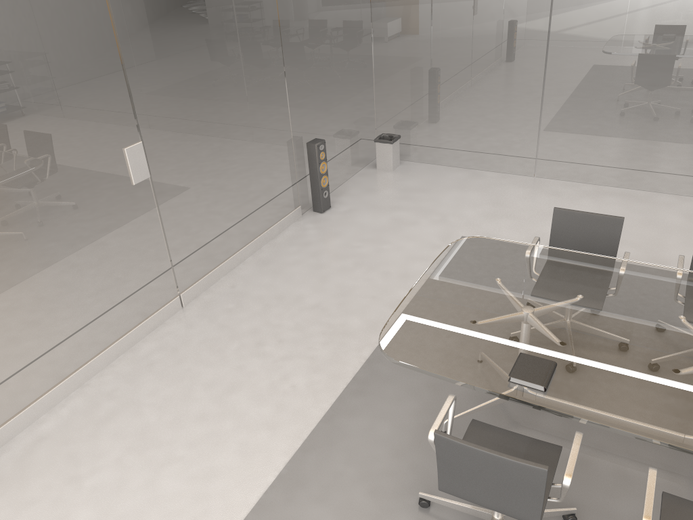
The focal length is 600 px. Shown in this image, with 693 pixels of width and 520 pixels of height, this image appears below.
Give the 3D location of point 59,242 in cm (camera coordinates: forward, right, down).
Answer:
(353, -169, -10)

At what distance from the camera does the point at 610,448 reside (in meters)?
3.15

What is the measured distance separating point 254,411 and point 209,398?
325 mm

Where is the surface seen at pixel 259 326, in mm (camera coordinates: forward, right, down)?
(4308, -624, 478)

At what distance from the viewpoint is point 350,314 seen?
172 inches

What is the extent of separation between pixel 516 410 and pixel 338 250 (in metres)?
2.29

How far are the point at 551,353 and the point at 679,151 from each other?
383cm

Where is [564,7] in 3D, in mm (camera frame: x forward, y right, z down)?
(5465, 1981, -2296)

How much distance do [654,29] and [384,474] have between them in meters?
4.50

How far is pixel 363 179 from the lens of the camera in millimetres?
6580

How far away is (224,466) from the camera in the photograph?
10.5 feet

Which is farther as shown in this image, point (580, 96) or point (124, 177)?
point (580, 96)

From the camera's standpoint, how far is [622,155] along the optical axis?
229 inches

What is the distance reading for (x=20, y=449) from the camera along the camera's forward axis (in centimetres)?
341

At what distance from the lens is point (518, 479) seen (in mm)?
2187

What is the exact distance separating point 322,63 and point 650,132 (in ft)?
10.3

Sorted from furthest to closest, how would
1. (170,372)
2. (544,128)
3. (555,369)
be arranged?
(544,128)
(170,372)
(555,369)

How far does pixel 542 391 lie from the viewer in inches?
99.5

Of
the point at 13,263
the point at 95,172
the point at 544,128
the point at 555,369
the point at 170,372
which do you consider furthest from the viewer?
the point at 544,128

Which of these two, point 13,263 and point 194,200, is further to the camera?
point 194,200

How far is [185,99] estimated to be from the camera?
4208mm

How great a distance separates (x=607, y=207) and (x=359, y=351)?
3059 mm

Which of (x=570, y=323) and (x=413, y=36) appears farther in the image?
(x=413, y=36)
